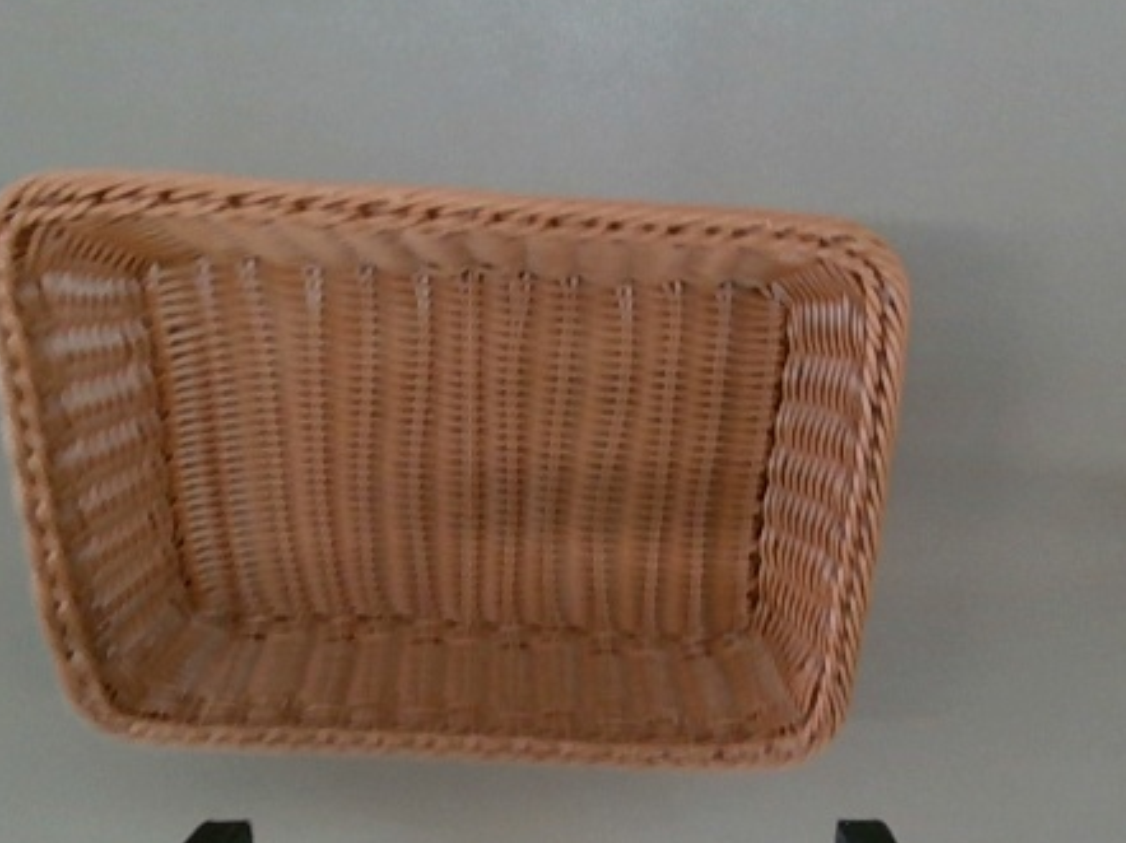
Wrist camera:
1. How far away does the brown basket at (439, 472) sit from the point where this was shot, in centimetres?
approx. 45 centimetres
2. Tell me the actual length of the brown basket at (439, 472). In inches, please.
approx. 14 inches
